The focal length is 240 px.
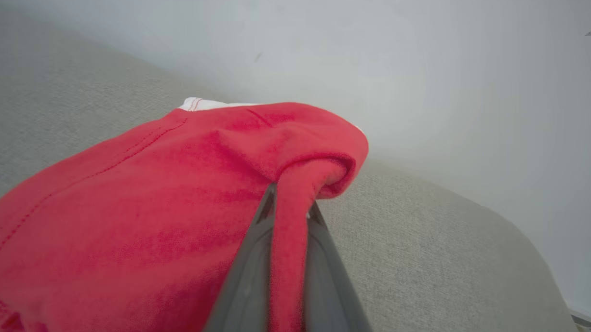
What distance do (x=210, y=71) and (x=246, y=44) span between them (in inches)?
3.40

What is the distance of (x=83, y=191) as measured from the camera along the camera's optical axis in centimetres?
13.5

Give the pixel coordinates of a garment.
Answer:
(132, 221)

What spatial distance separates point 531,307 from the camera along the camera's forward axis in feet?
0.577

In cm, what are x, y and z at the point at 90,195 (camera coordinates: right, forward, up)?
(-12.0, 13.4, -1.7)

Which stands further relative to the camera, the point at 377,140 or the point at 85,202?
the point at 377,140

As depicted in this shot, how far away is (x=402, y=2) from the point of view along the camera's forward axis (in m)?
0.302

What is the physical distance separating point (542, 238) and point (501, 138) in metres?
0.160

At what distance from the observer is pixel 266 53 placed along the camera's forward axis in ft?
1.262

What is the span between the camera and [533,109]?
1.079 feet

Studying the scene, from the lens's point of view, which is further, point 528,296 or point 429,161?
point 429,161

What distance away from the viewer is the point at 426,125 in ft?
1.269

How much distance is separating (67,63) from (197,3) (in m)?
0.212

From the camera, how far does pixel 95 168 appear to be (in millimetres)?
152

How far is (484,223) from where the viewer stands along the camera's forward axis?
23.4 cm

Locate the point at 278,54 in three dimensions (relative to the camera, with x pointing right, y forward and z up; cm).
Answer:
(-2.5, 38.0, 17.6)

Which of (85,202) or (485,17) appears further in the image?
(485,17)

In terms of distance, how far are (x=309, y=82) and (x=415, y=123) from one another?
18.8cm
